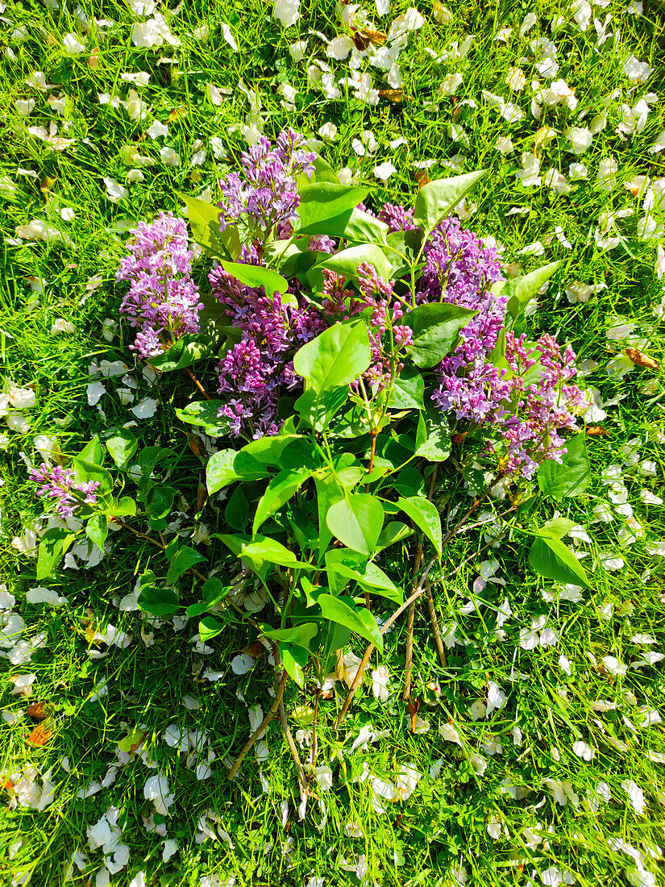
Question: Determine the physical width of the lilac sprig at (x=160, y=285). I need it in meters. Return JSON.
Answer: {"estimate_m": 0.059}

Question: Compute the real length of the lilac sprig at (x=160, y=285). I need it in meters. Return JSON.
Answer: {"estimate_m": 0.104}

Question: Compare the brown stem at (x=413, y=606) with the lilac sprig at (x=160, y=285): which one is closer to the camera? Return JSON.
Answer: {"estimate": "lilac sprig"}

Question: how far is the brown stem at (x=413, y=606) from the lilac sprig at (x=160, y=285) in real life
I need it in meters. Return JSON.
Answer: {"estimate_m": 0.332}

